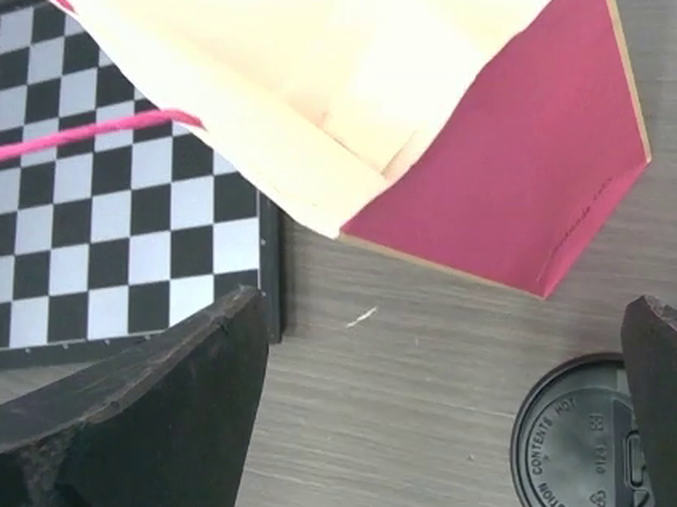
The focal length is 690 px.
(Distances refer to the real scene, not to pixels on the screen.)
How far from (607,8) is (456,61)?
0.073 metres

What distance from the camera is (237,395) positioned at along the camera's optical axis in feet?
0.448

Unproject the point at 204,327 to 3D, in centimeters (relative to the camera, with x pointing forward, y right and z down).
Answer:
(12.7, -2.3, 1.3)

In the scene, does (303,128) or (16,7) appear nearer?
(303,128)

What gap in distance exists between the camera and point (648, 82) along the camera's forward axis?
0.405 m

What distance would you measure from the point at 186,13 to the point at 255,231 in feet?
0.915

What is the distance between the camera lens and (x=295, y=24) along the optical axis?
0.196 meters

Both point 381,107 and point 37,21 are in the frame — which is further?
point 37,21

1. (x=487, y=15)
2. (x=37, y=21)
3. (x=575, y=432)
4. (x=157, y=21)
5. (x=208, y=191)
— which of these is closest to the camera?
(x=487, y=15)

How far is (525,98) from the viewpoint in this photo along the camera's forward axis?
7.83 inches

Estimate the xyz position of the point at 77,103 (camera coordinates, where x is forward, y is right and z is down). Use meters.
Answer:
(0.580, -0.201, -0.119)

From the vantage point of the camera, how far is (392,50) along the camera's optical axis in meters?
0.180

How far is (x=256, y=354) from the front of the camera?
0.150 m

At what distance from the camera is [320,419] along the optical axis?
46.7 cm

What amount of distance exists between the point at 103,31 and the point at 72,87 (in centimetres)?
39.2

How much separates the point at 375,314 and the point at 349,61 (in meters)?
0.291

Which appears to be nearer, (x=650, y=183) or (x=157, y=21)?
(x=157, y=21)

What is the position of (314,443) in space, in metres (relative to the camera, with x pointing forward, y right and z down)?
(0.466, -0.014, 0.124)

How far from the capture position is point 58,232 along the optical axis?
56.5 cm

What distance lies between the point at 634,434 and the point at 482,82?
0.181m

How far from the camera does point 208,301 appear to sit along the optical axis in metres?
0.496

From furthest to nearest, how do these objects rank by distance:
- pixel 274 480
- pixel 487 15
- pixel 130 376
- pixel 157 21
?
1. pixel 274 480
2. pixel 157 21
3. pixel 487 15
4. pixel 130 376

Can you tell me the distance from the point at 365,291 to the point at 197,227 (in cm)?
13.1
